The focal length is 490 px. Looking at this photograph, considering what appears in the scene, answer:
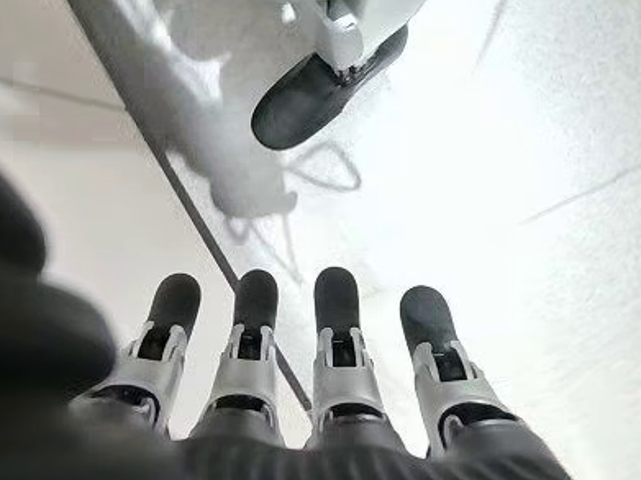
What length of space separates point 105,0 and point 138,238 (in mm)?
315

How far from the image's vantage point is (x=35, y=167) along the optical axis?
0.933ft

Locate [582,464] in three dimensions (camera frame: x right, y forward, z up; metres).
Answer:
(0.292, 0.561, -0.252)

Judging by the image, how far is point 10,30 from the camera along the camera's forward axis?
338 millimetres

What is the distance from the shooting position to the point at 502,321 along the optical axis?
547 millimetres

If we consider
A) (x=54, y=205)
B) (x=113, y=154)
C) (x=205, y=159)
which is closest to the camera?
(x=54, y=205)

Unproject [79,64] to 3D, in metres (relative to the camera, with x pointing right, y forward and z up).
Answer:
(-0.207, 0.418, 0.150)

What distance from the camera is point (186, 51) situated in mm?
532

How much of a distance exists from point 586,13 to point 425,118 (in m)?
0.168

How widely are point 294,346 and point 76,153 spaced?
0.320 meters

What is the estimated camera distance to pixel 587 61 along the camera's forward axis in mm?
528

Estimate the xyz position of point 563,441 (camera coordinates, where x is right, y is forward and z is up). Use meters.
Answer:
(0.269, 0.560, -0.226)

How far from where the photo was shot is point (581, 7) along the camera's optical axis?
0.524 m

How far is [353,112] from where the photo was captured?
1.754 feet

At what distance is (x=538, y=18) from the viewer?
526 mm

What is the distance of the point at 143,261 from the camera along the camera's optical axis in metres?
0.347

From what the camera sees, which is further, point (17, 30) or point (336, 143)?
point (336, 143)

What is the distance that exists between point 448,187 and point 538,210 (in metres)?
0.092

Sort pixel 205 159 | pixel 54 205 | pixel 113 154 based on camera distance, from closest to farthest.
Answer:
pixel 54 205 → pixel 113 154 → pixel 205 159

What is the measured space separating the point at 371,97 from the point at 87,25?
12.24 inches

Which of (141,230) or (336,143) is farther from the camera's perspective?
(336,143)

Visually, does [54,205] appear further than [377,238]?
No

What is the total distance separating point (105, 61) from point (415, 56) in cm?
32.3
